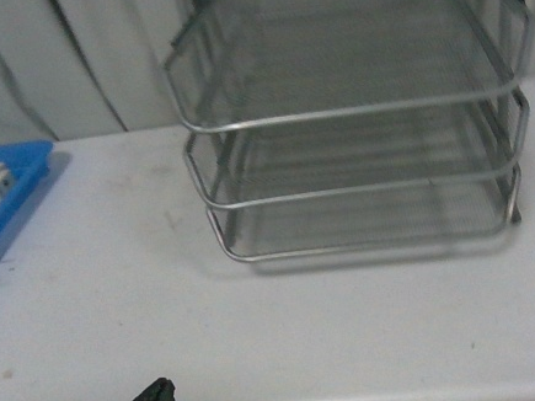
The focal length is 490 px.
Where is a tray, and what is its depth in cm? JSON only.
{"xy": [283, 46], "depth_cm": 62.2}
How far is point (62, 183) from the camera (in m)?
0.632
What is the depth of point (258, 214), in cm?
52.2
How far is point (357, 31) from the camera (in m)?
0.610
